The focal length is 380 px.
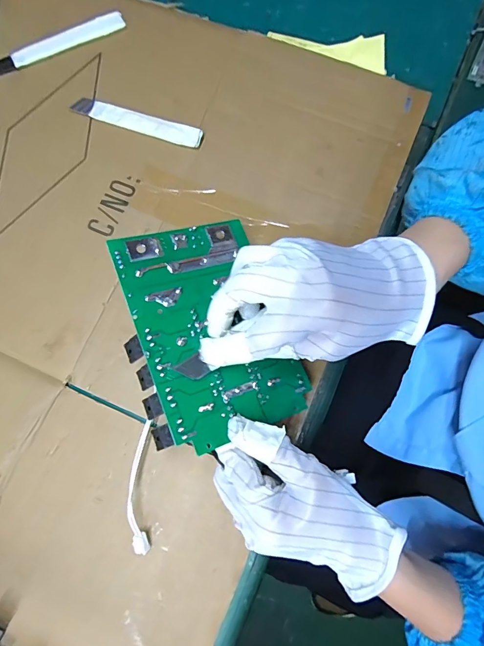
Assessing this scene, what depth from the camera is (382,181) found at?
14.39 inches

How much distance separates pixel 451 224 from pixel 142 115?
0.302 metres

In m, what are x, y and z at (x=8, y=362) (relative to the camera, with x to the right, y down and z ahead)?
(-0.207, 0.035, 0.340)

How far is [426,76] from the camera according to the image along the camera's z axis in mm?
399

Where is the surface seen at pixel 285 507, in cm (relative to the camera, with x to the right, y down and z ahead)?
(2.8, 11.8, 24.6)

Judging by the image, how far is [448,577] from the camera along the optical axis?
28.0 centimetres

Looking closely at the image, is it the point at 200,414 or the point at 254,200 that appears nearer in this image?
the point at 200,414

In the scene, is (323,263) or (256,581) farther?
(256,581)

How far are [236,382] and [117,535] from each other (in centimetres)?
15.8

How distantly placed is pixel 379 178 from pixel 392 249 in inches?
5.19

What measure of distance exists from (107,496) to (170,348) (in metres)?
0.141

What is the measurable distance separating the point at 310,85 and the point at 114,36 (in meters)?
0.217

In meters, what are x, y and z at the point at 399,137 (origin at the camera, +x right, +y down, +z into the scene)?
(0.153, -0.180, 0.373)

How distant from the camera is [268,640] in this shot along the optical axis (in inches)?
35.15

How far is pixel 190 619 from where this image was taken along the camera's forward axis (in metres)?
0.287

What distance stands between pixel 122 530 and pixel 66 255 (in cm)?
24.3

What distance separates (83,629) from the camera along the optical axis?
0.288 meters

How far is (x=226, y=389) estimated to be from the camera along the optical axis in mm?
273

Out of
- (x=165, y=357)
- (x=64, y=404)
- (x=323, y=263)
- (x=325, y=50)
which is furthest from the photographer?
(x=325, y=50)

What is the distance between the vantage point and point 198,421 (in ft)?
0.846

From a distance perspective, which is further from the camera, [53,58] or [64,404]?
[53,58]

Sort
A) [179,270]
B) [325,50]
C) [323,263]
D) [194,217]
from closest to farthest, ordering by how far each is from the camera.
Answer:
[323,263], [179,270], [194,217], [325,50]

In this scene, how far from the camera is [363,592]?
0.848ft
